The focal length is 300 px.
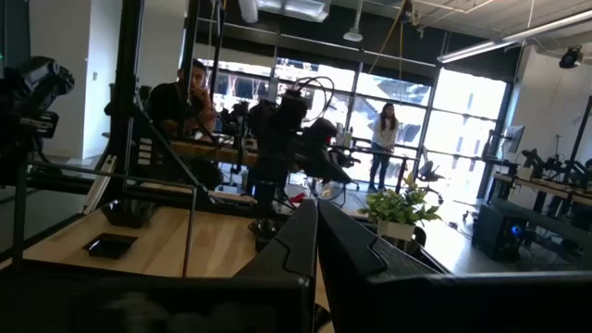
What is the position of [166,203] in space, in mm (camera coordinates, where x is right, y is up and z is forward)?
(-321, -96, 745)

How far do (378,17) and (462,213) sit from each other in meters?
3.048

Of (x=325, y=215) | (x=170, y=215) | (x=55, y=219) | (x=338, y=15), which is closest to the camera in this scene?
(x=325, y=215)

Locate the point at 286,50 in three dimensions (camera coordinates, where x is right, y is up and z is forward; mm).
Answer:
(-134, 1698, 4446)

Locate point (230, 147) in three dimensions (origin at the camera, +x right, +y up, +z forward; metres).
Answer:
(-0.376, 0.103, 1.755)

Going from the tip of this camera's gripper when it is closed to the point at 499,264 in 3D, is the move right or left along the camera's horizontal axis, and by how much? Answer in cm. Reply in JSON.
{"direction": "right", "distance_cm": 210.3}

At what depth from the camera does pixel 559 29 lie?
3.574 m

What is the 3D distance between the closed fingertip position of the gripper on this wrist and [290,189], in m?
0.669

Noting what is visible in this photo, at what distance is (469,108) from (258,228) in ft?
16.042

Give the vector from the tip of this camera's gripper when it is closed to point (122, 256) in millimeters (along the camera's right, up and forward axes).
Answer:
(-291, -130, 376)

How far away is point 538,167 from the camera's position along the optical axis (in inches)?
132.36

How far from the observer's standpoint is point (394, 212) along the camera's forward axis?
2.283 feet

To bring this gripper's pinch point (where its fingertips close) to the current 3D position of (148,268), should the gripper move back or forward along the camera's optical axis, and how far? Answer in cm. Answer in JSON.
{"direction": "forward", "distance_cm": 35.6}

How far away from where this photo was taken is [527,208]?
3.247 m

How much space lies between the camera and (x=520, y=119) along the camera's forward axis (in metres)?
4.240

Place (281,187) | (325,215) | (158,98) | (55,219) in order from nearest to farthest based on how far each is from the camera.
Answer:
1. (325,215)
2. (55,219)
3. (281,187)
4. (158,98)

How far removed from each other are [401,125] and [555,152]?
1.948 metres

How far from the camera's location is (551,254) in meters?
3.156

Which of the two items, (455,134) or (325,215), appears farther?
(455,134)

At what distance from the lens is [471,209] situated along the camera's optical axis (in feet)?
13.103

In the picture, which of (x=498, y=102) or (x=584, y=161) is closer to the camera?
(x=584, y=161)

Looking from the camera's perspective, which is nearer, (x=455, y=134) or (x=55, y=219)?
(x=55, y=219)

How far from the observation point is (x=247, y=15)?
4.252 meters

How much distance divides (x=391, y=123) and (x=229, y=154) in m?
3.353

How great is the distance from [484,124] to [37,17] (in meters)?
5.870

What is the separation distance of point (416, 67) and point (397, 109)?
68.5cm

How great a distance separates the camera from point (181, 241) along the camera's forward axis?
575 millimetres
